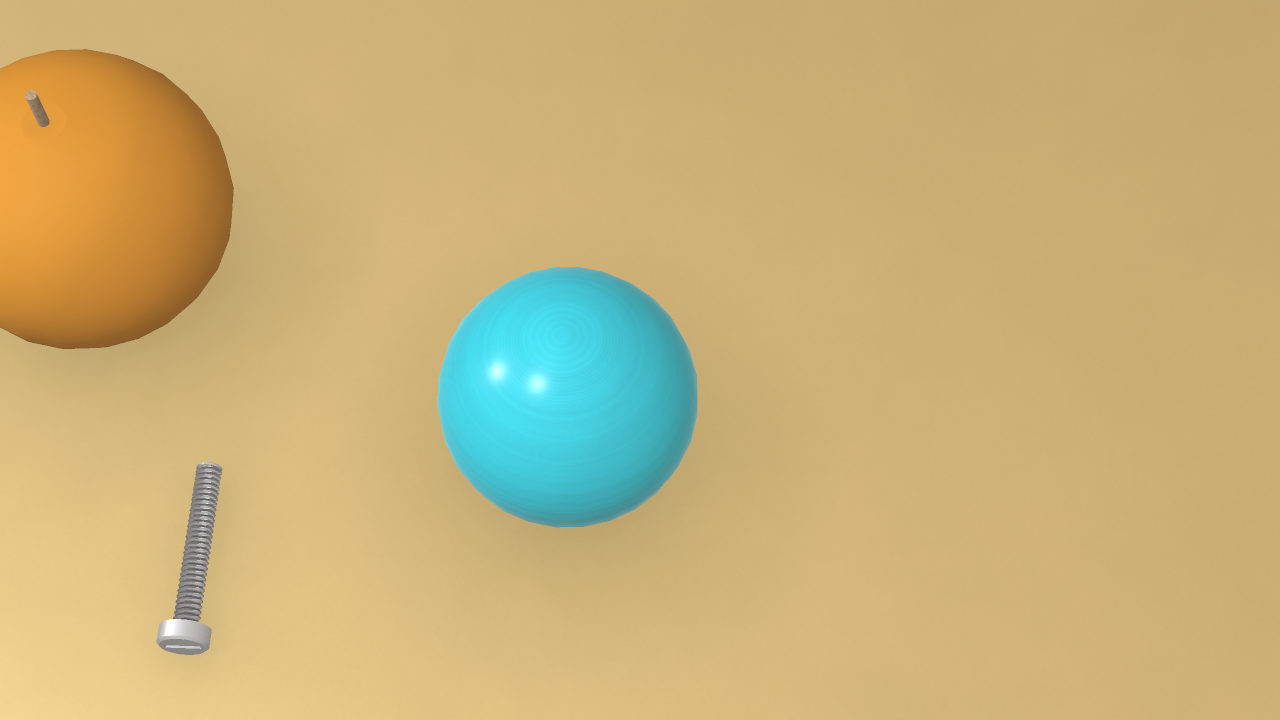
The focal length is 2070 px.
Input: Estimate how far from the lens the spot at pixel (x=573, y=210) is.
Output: 50.8 centimetres
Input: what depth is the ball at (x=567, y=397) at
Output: 42.4 centimetres
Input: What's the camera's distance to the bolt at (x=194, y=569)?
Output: 45.7 centimetres
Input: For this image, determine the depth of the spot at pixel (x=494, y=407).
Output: 42.8 centimetres
